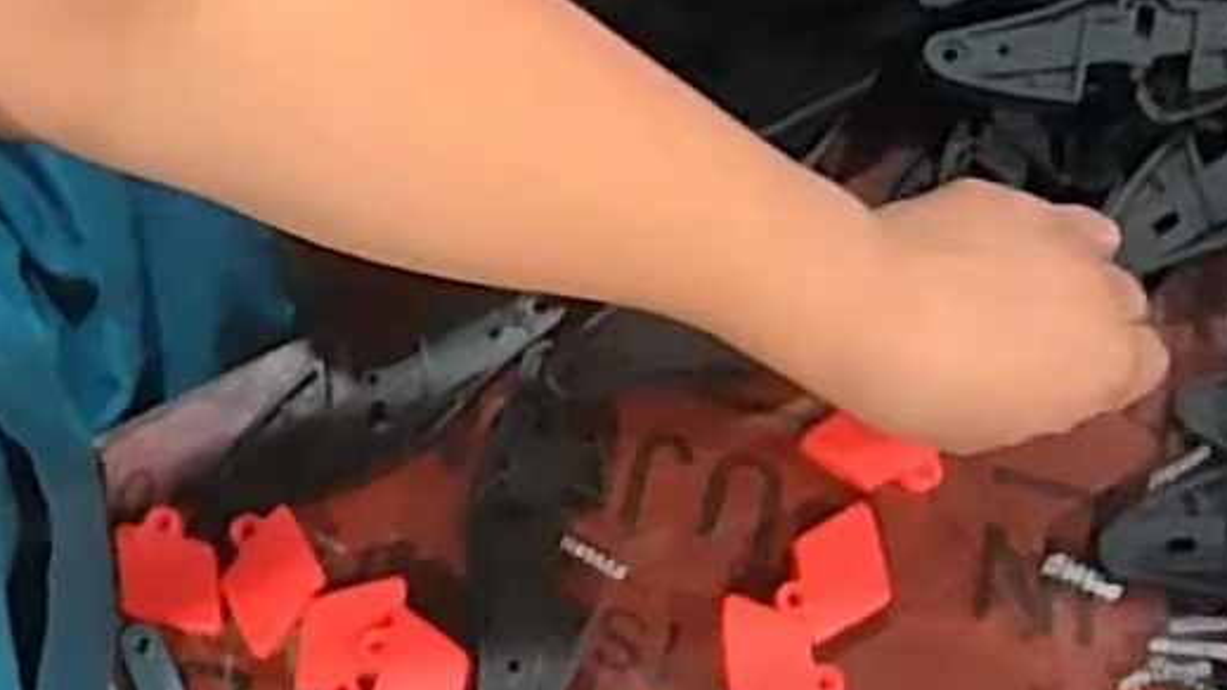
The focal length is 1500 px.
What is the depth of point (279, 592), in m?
0.464
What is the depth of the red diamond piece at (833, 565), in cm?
46.5
